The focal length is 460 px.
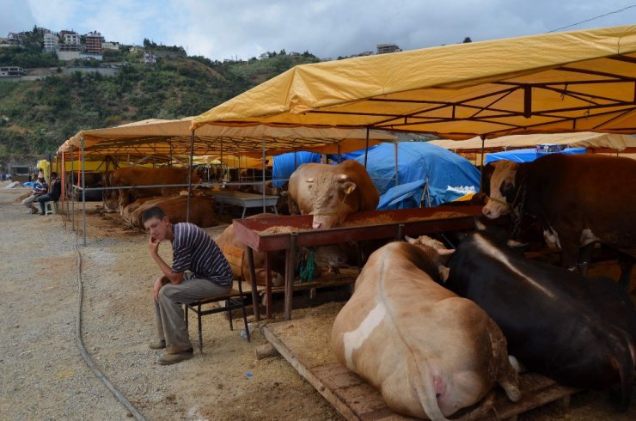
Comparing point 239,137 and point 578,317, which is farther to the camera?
point 239,137

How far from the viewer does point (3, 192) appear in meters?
28.9

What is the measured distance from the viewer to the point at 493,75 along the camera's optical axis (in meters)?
3.12

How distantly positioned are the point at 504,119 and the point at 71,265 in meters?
8.36

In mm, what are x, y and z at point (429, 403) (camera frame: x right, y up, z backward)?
(614, -1064, -2547)

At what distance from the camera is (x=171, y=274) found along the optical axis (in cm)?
450

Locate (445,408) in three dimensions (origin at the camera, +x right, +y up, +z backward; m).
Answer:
(0.72, -1.12, -2.61)

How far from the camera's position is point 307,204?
8.03m

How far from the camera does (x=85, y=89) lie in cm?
6175

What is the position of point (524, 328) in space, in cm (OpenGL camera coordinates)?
(150, -86, -335)

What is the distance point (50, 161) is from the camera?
792 inches

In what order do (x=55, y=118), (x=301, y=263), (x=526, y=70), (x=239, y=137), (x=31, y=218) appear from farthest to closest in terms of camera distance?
(x=55, y=118) > (x=31, y=218) > (x=239, y=137) > (x=301, y=263) > (x=526, y=70)

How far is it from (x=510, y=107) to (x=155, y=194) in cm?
1308

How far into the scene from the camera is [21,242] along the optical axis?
37.2 ft

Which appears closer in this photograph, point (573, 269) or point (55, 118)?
point (573, 269)

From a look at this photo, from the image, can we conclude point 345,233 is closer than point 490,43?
No

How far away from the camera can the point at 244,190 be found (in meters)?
20.4

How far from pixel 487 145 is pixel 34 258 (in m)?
14.4

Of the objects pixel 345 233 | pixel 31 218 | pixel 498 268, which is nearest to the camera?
pixel 498 268

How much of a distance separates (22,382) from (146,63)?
82.3 meters

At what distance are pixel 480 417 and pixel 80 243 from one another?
1076 centimetres

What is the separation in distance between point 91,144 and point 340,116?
7.60m

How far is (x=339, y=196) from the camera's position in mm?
5820
